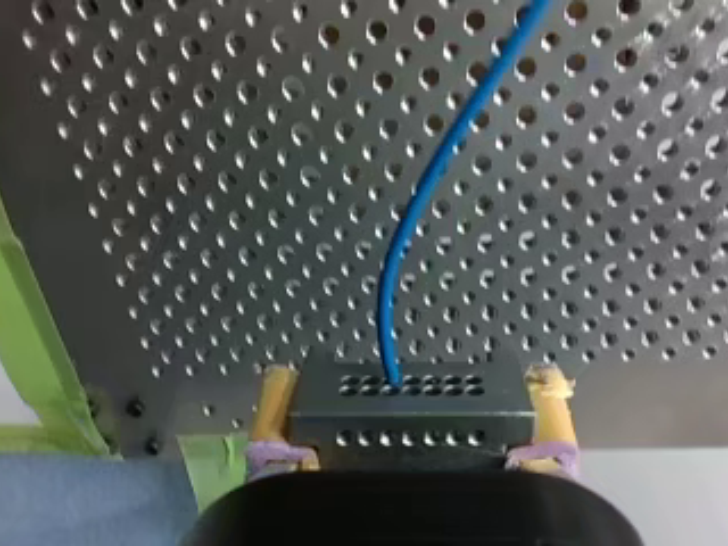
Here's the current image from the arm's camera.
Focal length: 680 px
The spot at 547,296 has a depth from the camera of 33.9 centimetres.
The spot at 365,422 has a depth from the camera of 10.0 centimetres.
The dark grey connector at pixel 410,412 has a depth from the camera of 9.9 centimetres.
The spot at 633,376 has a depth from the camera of 35.5 centimetres.
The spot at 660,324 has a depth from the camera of 33.7 centimetres.
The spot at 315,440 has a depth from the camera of 10.1 centimetres.
